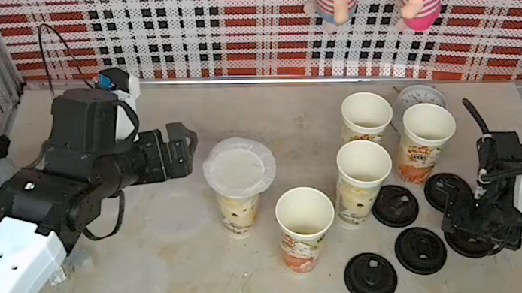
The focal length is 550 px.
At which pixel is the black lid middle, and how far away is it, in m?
(420, 252), 0.954 m
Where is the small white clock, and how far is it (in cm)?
(413, 95), 115.5 cm
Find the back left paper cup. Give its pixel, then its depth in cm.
(364, 113), 99.0 cm
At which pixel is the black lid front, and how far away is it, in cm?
(371, 278), 92.4 cm
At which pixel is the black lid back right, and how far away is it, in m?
(444, 192), 1.029 m
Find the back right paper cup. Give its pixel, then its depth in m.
(427, 126), 0.978 m
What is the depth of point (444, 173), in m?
1.057
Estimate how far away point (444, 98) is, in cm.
113.7
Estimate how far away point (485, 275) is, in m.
0.949
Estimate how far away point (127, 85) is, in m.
0.689
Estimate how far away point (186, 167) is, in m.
0.681
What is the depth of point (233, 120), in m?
1.184
